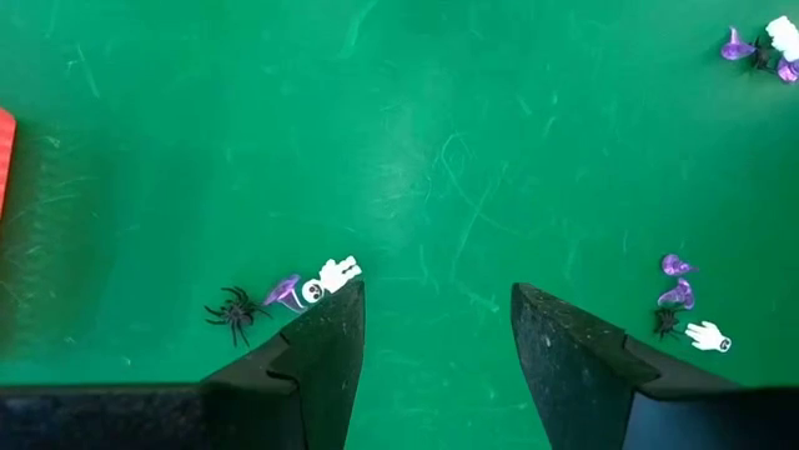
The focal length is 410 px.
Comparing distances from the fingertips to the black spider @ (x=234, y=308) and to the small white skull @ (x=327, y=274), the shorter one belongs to the small white skull.
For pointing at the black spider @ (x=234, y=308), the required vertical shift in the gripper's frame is down.
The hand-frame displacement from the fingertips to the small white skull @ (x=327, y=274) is 5.3 cm to the left, 4.8 cm down and 11.1 cm forward.
